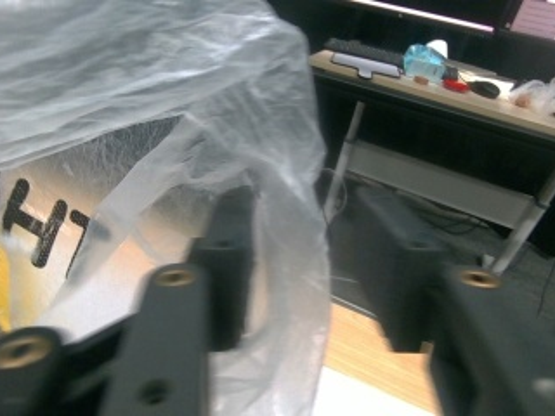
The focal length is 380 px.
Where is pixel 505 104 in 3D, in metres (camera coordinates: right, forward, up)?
(0.607, 1.003, 0.275)

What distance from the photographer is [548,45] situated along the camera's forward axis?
114.6 cm

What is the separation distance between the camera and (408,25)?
4.257 feet

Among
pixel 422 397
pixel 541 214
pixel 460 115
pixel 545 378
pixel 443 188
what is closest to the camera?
pixel 545 378

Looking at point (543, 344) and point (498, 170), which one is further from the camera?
point (498, 170)

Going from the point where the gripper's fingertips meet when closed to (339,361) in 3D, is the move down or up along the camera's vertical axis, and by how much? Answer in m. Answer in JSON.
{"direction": "down", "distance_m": 0.139}

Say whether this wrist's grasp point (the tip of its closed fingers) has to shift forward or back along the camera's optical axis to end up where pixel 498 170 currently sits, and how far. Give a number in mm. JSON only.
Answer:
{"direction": "forward", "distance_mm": 1310}

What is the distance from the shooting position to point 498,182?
4.731 ft

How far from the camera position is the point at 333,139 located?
1.590m

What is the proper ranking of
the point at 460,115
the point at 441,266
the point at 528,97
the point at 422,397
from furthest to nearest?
the point at 528,97 → the point at 460,115 → the point at 422,397 → the point at 441,266

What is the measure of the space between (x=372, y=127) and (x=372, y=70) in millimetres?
468

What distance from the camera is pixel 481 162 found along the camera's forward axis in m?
1.435

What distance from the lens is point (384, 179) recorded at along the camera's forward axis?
1.591 meters

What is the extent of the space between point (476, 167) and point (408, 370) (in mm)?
1296

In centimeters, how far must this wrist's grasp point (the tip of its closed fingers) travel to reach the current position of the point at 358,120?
144.8

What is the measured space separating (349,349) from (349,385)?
0.156 ft

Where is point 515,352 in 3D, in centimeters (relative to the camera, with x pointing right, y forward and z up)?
(3.6, 5.6, -2.2)

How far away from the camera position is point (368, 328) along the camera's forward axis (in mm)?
409

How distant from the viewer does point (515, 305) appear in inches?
2.63

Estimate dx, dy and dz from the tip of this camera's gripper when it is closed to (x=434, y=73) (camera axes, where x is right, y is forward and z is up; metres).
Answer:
(0.436, 0.951, 0.388)

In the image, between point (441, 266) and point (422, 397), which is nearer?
point (441, 266)

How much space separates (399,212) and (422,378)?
1.070 feet

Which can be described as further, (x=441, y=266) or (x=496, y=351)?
(x=441, y=266)

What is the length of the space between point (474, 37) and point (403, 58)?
0.955ft

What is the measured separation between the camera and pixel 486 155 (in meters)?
1.416

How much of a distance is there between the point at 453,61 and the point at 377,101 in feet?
1.862

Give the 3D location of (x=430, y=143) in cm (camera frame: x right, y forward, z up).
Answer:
(59.6, 146.6, 25.3)
